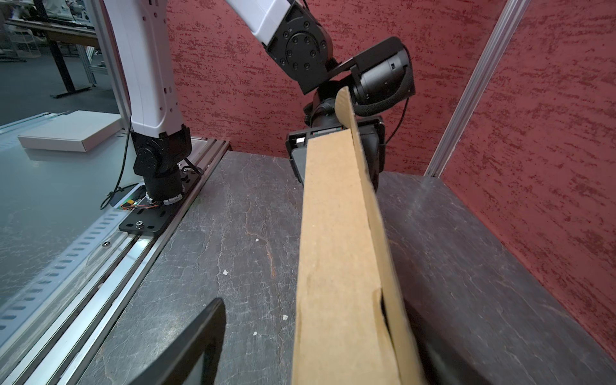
(1) please estimate depth for the spot at pixel (533, 207)
I need it in mm.
Solution: 473 millimetres.
(2) Need the camera-distance difference: the spot at pixel (472, 99) minus the paper box at (333, 233). I need it in mm.
Solution: 544 millimetres.
(3) Does the camera see the spot at pixel (347, 183) from a shorter distance than the flat white box at (66, 132)? Answer yes or no.
Solution: Yes.
(4) Looking at this photo, is the spot at pixel (431, 143) or the spot at pixel (505, 31) farther from where the picture was taken?
Solution: The spot at pixel (431, 143).
(5) Range to the spot at pixel (372, 78)? I need it in mm.
Solution: 250 millimetres.
(6) Report the depth value at the spot at pixel (442, 253). I need it in mm.
Solution: 452 millimetres.
